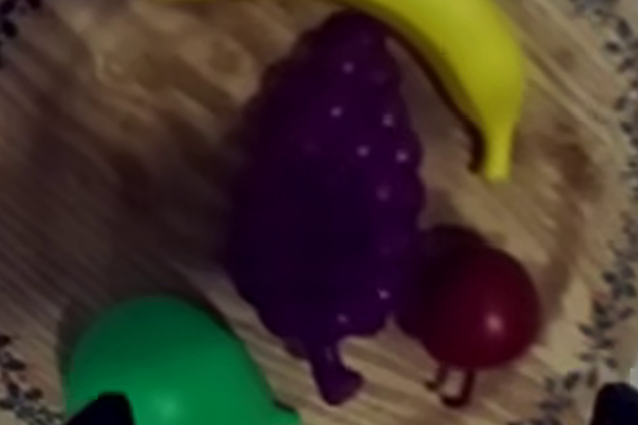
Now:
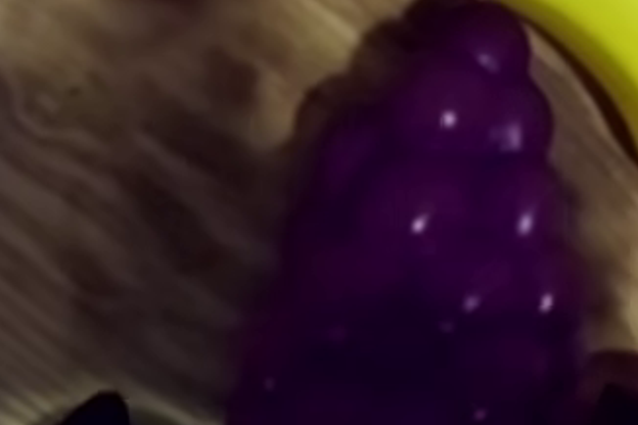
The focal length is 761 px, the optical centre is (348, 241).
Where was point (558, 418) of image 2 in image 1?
[411, 217]
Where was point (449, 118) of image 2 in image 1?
[347, 66]
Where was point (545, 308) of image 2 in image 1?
[402, 159]
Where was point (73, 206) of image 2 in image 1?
[127, 131]
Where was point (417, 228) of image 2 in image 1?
[334, 112]
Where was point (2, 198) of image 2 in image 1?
[83, 125]
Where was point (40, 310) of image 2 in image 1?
[97, 199]
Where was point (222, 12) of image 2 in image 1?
[222, 22]
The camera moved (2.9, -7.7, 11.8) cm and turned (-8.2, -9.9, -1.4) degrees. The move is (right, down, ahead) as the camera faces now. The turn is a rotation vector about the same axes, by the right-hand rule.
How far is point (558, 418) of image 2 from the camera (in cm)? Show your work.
In image 1: (411, 217)
Lens distortion: too large to triangulate
Depth by eye ≈ 13.3 cm
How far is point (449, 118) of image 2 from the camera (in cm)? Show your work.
In image 1: (347, 66)
Lens distortion: small
Without the rotation = (347, 66) rotated by (8.2, 9.9, 1.4) degrees = (489, -56)
Disparity in y = -56 − 118 = -174 px
Pixels from centre = -56 − 241 = -297 px
Depth = (focal length × move down − pixels from centre × move ahead) ÷ disparity = (761 × (-7.7) − (-297) × 11.8) ÷ (-174) = (-5859.7 − (-3504.6)) ÷ (-174) = -2355.1 ÷ (-174) = 13.5 cm
